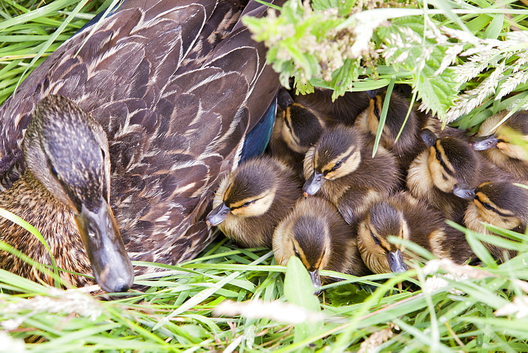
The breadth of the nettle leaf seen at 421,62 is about 3.2 cm.
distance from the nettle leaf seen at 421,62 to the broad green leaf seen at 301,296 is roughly 13.6 cm
